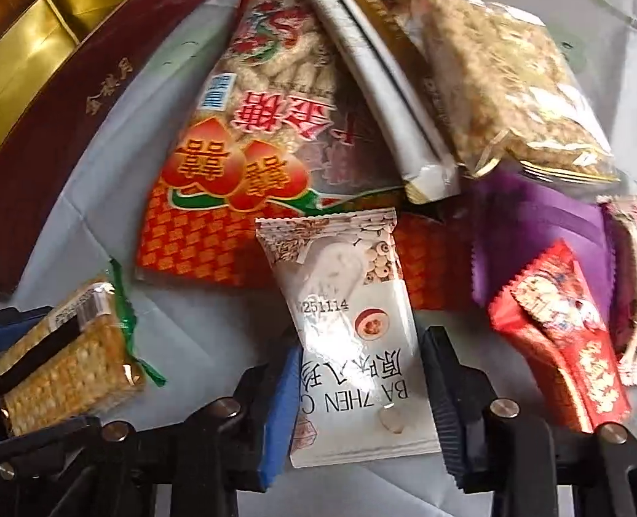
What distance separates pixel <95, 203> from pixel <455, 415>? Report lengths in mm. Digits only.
194
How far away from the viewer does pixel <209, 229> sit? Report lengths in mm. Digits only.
147
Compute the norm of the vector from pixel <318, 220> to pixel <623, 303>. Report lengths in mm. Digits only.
120
